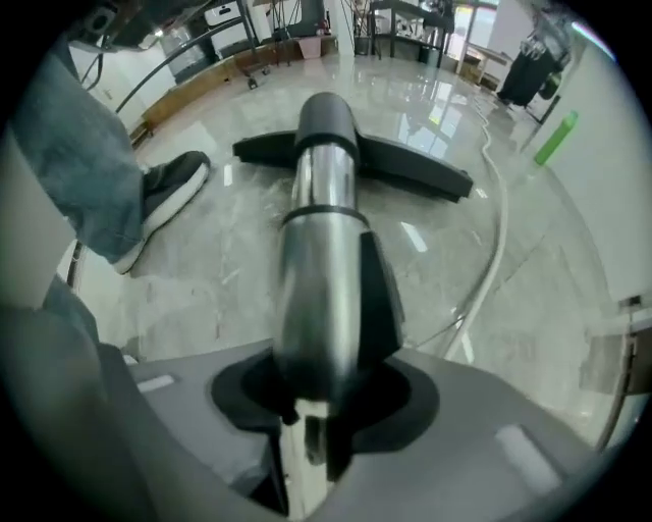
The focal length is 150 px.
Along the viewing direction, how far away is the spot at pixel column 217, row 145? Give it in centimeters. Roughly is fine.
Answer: 21
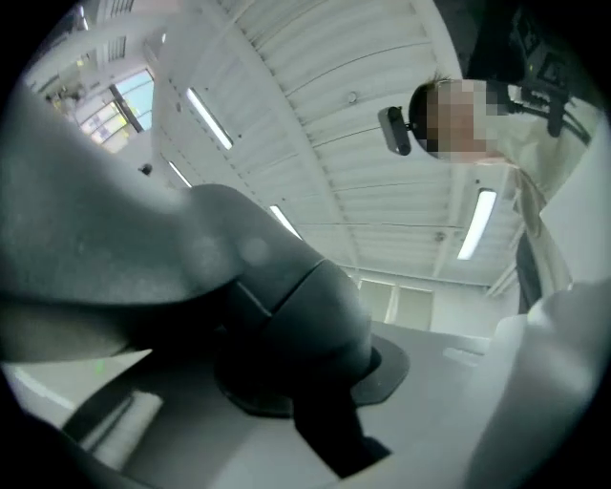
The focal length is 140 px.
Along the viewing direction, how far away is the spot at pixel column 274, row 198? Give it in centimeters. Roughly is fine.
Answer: 300
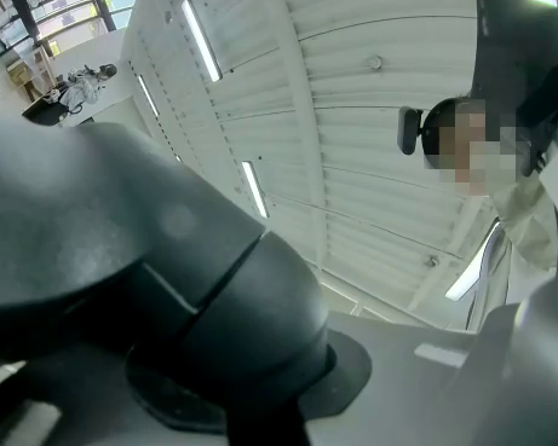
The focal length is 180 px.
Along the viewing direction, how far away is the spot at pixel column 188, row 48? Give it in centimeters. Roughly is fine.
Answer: 200
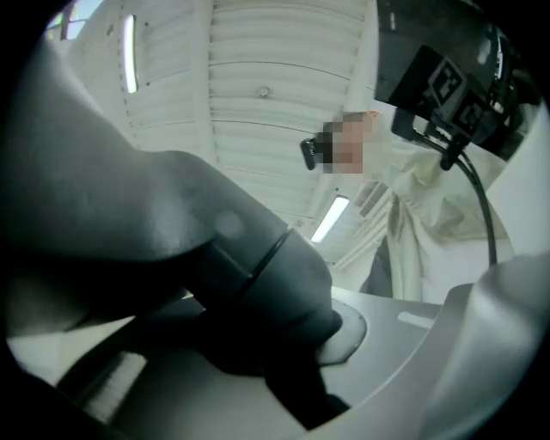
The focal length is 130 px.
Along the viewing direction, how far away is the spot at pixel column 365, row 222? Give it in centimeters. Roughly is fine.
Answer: 221
